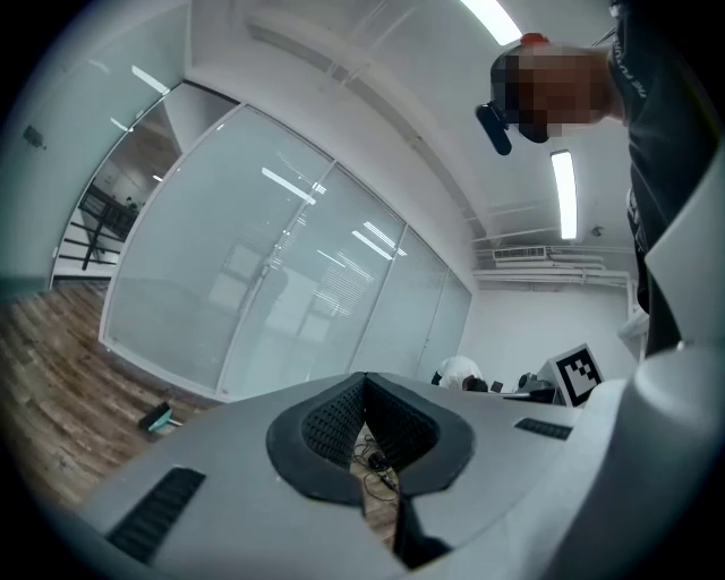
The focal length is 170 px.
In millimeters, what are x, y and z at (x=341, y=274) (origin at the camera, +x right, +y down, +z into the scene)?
(-211, -141, 1584)

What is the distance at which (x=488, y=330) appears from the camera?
2.77 meters

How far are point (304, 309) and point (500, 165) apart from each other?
2.97 m

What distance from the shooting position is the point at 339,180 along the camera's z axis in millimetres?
1529

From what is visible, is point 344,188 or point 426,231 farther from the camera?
point 426,231

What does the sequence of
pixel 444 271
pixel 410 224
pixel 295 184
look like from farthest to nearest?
pixel 444 271
pixel 410 224
pixel 295 184

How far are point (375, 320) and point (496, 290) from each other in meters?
2.85

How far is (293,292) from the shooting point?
1.35 metres

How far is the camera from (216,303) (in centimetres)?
102.2

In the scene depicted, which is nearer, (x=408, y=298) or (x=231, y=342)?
(x=231, y=342)

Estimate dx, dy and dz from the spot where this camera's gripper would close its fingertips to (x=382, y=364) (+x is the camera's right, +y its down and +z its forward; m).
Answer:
(0.203, 0.812, 1.779)

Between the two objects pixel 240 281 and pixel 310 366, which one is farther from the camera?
pixel 310 366

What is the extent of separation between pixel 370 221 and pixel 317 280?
85.1 cm

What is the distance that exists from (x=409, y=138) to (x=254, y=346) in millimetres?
3108

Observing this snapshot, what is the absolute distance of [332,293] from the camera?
5.063ft

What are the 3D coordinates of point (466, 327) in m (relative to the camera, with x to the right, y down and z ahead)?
(1.997, 0.749, 3.032)

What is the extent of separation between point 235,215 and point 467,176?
9.419 feet

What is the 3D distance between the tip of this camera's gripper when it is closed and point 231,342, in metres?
1.43

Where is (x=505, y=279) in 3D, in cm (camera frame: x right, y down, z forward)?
(266.4, -19.9, 268.8)

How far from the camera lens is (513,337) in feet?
7.95

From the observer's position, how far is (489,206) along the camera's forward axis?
2277mm

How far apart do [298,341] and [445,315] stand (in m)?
2.24

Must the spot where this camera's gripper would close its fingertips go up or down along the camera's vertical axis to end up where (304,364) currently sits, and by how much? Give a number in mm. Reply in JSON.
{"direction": "down", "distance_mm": 609}

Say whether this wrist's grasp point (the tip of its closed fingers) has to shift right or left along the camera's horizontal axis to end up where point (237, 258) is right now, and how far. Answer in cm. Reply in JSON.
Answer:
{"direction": "left", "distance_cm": 94.7}

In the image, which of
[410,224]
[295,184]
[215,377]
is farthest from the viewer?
[410,224]

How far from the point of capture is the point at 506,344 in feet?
8.02

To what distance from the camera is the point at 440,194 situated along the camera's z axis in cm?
243.7
